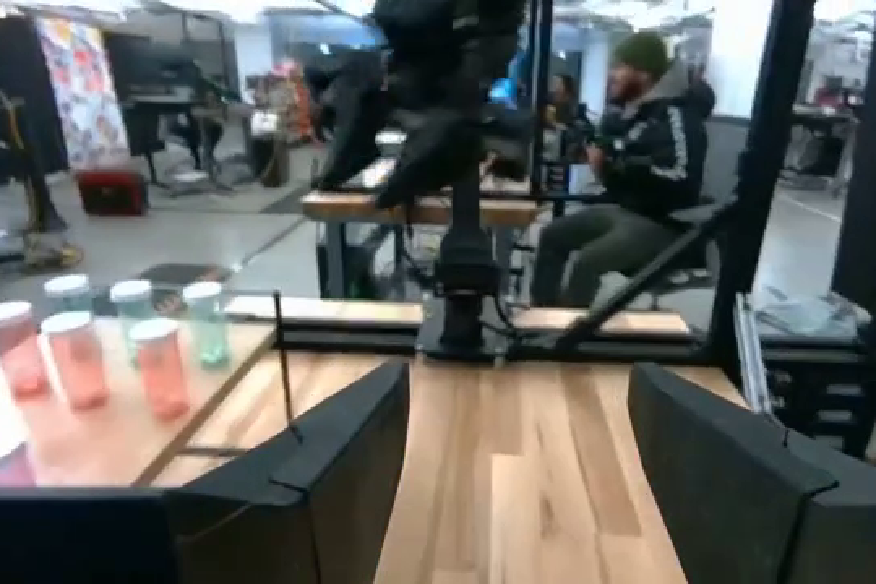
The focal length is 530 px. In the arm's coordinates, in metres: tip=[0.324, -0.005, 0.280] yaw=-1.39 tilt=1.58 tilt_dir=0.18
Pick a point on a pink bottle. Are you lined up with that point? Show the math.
Pink bottle: at (68, 331)
Spot straight below the gripper: below the image
Gap right in the image ≈ -0.263 m
Gap up in the image ≈ 0.198 m
Image right, in the arm's axes = (cos(yaw), sin(yaw)) = (cos(-1.39), sin(-1.39)) = (0.180, -0.984)
Image up, in the arm's axes = (-sin(yaw), cos(yaw)) = (0.984, 0.180)
Move = gap right * image right + gap up * image up = -0.263 * (0.180, -0.984) + 0.198 * (0.984, 0.180) = (0.147, 0.294) m
Goal = tip + move = (0.324, -0.005) + (0.147, 0.294) = (0.471, 0.289) m
Length of the move = sqrt(0.147^2 + 0.294^2) = 0.329 m
Lined up (within 0.02 m)? 0.329 >= 0.02, so no
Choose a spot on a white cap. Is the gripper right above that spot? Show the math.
White cap: at (8, 313)
Spot straight below the gripper: below the image
Gap right in the image ≈ -0.313 m
Gap up in the image ≈ 0.215 m
Image right, in the arm's axes = (cos(yaw), sin(yaw)) = (cos(-1.39), sin(-1.39)) = (0.180, -0.984)
Image up, in the arm's axes = (-sin(yaw), cos(yaw)) = (0.984, 0.180)
Move = gap right * image right + gap up * image up = -0.313 * (0.180, -0.984) + 0.215 * (0.984, 0.180) = (0.155, 0.347) m
Goal = tip + move = (0.324, -0.005) + (0.155, 0.347) = (0.479, 0.342) m
Length of the move = sqrt(0.155^2 + 0.347^2) = 0.380 m
Lined up (within 0.02 m)? 0.380 >= 0.02, so no
